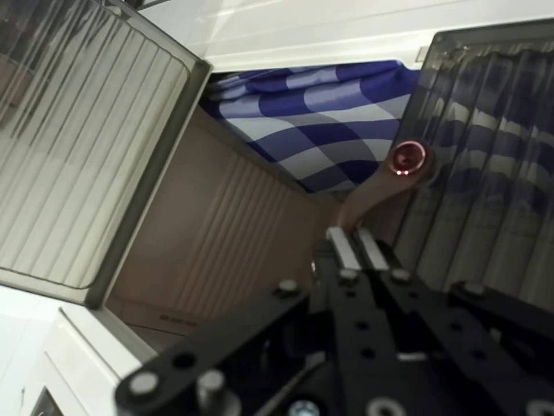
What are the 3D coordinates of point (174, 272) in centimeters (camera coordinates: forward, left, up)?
(39.2, 9.5, -6.0)

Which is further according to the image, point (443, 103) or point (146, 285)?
point (146, 285)

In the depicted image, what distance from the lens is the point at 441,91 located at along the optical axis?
0.556 ft

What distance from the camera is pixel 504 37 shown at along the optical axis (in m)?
0.16

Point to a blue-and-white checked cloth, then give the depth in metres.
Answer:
[321, 122], 0.314 metres

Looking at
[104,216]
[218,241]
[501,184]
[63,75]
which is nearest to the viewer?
[501,184]

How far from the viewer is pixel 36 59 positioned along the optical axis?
0.889 feet

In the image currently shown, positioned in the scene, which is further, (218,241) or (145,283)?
(218,241)

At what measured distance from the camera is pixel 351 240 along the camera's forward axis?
15.5 cm

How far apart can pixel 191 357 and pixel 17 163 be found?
0.24 meters

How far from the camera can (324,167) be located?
0.41 metres

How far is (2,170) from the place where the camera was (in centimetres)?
26.8

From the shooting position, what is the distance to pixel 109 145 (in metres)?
0.30

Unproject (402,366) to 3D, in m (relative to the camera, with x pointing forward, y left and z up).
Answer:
(0.088, -0.026, -0.033)

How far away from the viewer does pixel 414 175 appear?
0.522 feet

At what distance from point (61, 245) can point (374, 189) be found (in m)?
0.23

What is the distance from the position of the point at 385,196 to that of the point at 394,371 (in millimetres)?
87

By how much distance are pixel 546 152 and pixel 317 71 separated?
6.25 inches
